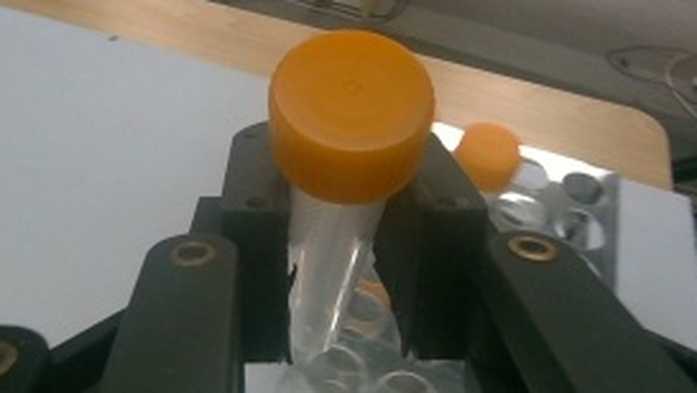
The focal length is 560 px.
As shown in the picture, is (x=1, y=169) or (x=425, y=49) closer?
(x=1, y=169)

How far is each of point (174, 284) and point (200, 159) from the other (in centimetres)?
27.6

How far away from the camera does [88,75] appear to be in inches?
14.35

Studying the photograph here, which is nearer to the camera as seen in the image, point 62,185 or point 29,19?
point 62,185

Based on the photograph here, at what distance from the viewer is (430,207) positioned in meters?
0.074

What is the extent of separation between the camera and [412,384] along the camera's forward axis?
18.3 cm

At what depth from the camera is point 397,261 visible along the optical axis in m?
0.085

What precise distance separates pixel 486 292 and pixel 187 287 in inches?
1.49

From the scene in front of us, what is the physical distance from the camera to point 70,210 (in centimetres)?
29.4

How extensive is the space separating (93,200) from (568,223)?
241 mm

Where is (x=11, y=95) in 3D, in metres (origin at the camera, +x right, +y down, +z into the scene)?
(-0.224, -0.067, 0.344)

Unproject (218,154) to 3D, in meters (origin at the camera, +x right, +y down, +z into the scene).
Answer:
(-0.080, -0.026, 0.333)

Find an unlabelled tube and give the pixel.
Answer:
[330,261]

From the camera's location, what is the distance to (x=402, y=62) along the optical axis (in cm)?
6.1

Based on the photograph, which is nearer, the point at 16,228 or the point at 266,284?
the point at 266,284

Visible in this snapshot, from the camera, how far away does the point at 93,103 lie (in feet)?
1.144

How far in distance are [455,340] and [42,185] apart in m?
0.292

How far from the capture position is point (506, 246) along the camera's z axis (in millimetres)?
76
